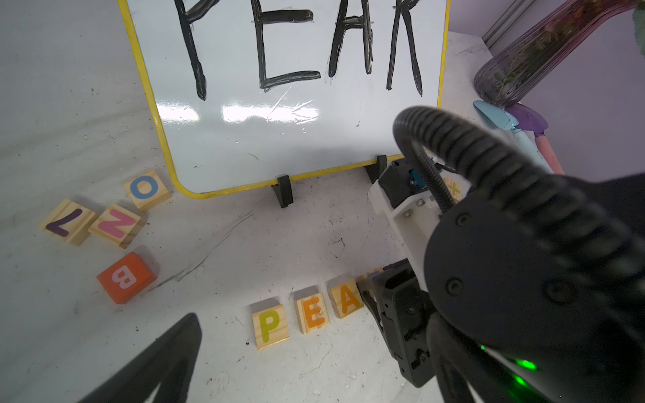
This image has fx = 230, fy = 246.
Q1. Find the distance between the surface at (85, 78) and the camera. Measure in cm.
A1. 26.6 cm

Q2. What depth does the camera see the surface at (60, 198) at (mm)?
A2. 217 mm

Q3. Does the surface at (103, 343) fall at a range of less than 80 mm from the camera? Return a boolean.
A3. False

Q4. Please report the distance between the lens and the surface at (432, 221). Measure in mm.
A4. 172 mm

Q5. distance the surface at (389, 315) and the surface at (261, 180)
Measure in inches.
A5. 6.9 in

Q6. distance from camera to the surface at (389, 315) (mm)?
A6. 163 mm

